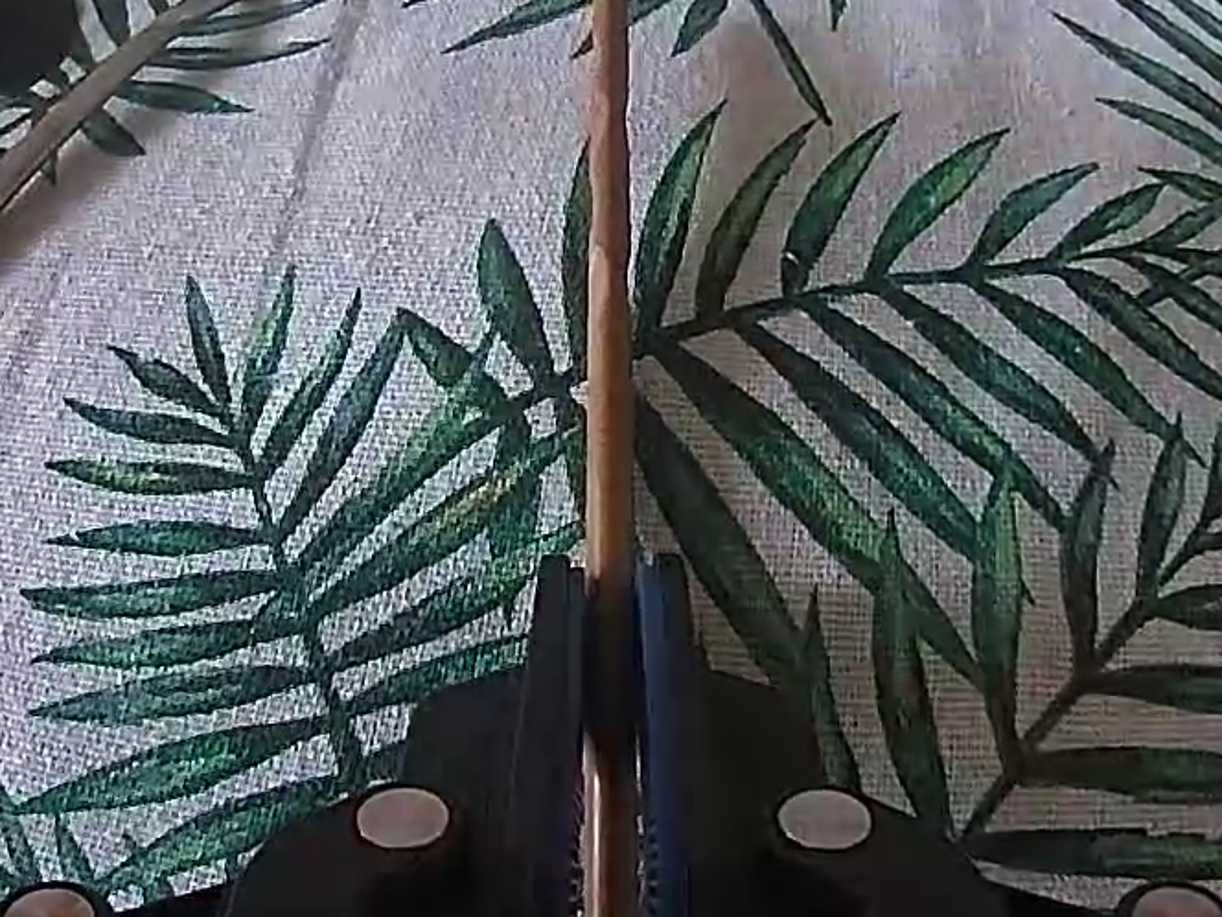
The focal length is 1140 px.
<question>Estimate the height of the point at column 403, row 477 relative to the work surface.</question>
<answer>0.0 inches.</answer>
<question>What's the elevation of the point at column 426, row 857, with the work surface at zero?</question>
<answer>1.9 inches.</answer>
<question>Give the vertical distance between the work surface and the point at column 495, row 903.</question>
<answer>1.9 inches.</answer>
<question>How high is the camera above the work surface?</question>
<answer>5.1 inches.</answer>
